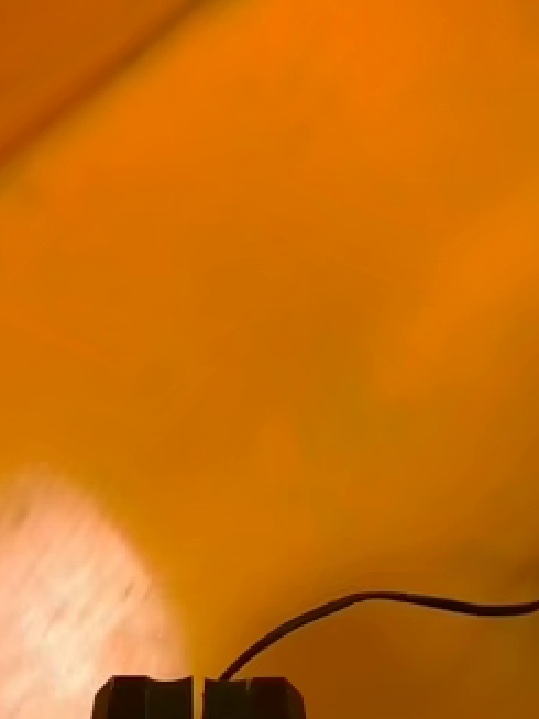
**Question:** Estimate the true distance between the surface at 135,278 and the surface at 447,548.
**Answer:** Straight line: 74 mm.

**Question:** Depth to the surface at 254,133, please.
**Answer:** Estimated at 168 mm.

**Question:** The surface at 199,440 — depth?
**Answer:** It's 156 mm away.

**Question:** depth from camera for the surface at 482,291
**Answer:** 160 mm.

